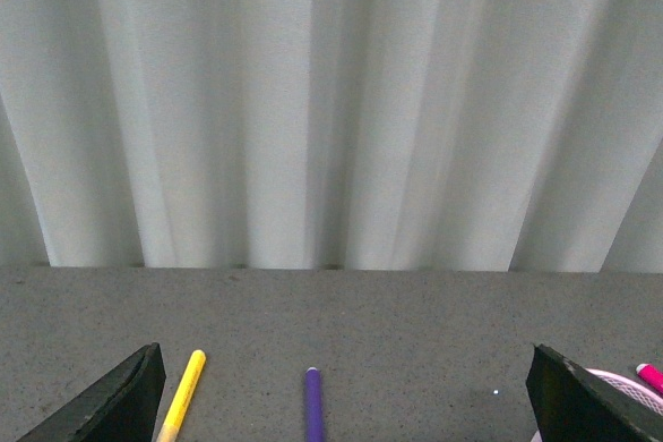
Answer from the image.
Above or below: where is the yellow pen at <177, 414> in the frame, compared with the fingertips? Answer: Below
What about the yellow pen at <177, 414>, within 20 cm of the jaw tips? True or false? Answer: False
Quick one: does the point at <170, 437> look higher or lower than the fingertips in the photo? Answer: Lower
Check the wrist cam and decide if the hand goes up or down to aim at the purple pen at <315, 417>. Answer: Down
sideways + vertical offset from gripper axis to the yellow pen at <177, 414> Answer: 12.0 cm to the left, 24.7 cm down
